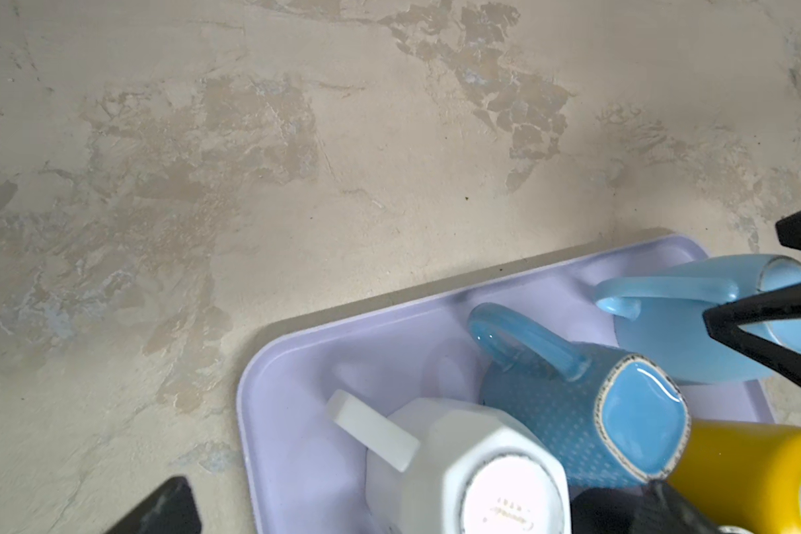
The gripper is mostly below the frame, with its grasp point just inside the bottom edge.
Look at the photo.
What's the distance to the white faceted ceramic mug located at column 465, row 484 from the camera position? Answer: 17.2cm
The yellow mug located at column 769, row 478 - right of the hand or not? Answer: yep
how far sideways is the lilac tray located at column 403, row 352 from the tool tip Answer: left by 1.4cm
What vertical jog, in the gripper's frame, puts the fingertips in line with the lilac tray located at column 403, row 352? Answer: down by 9.6cm
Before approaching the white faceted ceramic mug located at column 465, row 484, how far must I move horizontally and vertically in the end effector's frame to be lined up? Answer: right by 1.6cm, down by 6.5cm
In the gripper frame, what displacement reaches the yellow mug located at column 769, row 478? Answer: right by 18.5cm, down by 11.9cm, forward by 9.8cm
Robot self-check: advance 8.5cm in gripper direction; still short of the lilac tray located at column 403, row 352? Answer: yep
